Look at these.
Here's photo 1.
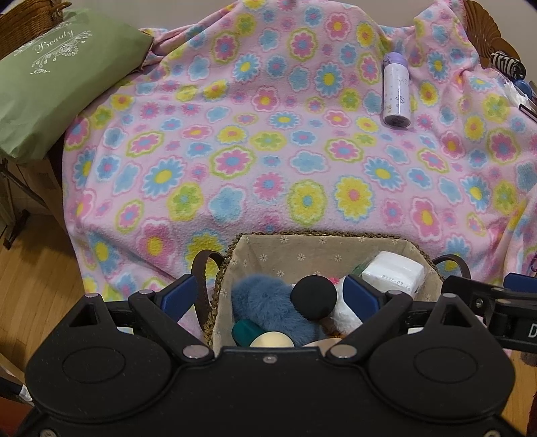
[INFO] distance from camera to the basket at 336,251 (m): 0.30
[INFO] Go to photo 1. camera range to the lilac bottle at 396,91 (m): 0.45
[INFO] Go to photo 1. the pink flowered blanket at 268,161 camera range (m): 0.36
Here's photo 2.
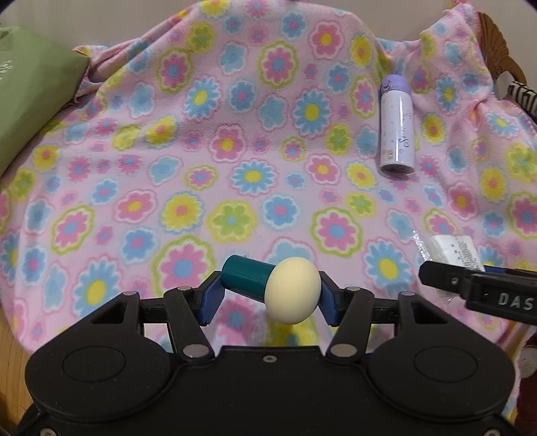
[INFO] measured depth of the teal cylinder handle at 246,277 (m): 0.13
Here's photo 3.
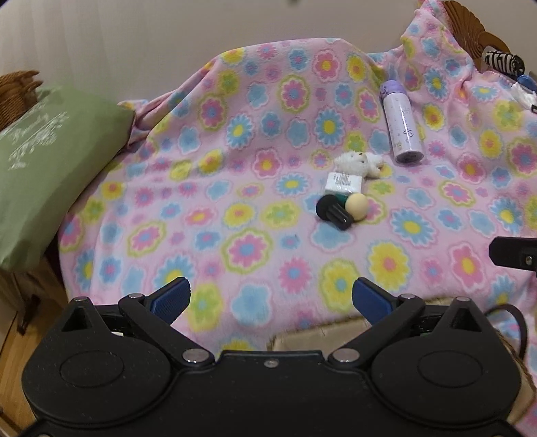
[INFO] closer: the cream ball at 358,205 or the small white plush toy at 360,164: cream ball
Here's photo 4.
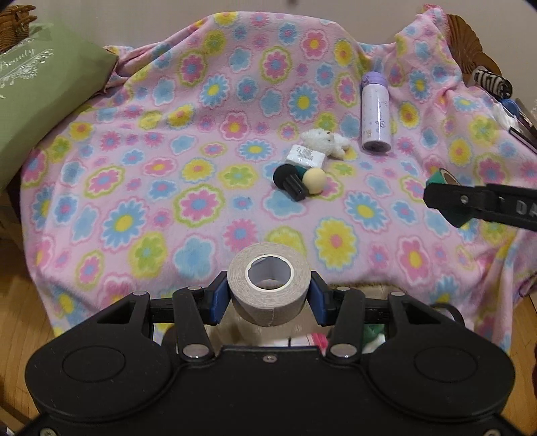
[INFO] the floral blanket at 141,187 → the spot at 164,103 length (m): 0.25
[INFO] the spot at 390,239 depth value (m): 0.30
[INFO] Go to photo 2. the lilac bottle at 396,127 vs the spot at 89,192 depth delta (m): 0.08
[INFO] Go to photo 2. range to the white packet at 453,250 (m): 0.16
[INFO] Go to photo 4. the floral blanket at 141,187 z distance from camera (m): 0.33
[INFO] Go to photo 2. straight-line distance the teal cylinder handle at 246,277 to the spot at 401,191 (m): 0.34
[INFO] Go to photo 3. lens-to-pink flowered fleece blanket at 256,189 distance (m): 0.46
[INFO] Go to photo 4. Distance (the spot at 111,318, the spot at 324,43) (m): 0.57
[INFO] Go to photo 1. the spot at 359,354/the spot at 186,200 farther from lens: spot at 186,200
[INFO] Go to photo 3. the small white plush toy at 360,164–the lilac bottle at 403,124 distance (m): 0.15
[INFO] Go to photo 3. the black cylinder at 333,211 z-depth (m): 0.34
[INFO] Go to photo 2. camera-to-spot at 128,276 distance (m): 0.23
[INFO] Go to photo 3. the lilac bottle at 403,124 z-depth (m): 0.44
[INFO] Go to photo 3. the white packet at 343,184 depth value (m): 0.39
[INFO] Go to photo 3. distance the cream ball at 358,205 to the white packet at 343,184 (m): 0.06
